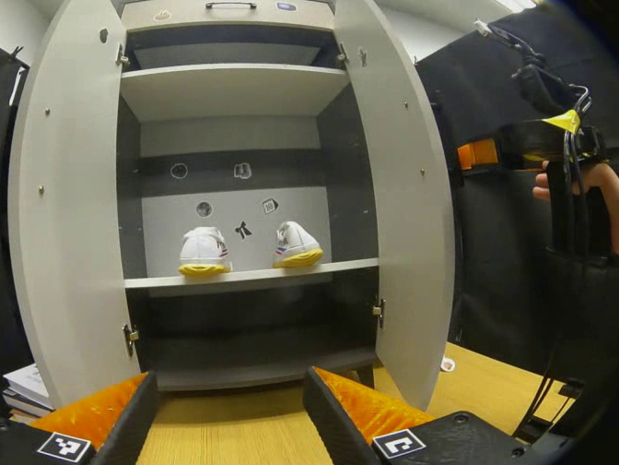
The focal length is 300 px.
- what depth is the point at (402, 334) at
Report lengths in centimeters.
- around 46.2 centimetres
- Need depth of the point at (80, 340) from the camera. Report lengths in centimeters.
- around 24.9 centimetres
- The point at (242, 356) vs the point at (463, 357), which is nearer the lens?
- the point at (242, 356)
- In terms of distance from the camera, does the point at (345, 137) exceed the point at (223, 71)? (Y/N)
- Y
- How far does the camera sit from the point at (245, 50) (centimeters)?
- around 56.2 centimetres
